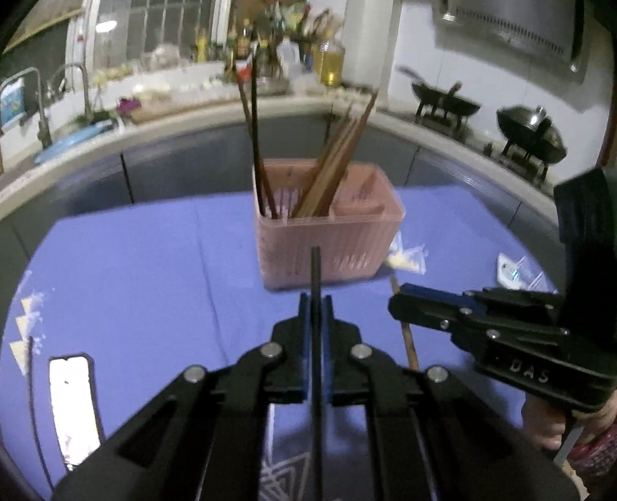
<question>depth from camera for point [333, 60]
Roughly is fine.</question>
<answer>Point [333, 60] sits about 87 cm away.</answer>
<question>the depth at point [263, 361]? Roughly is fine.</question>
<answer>Roughly 7 cm from the viewpoint.</answer>
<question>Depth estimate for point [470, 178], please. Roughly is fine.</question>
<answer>Depth: 60 cm.</answer>
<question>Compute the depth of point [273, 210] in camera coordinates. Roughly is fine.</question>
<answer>Approximately 29 cm.</answer>
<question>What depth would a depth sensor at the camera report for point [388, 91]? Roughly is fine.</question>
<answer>Close to 110 cm.</answer>
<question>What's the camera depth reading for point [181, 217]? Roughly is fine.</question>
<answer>Around 37 cm.</answer>
